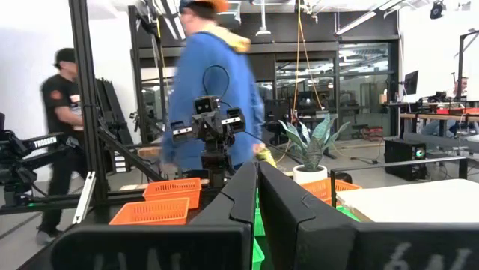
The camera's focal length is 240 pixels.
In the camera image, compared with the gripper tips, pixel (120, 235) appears lower.
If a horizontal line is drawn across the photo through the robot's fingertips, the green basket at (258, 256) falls below it.
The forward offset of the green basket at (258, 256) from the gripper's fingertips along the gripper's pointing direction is 16.2cm.
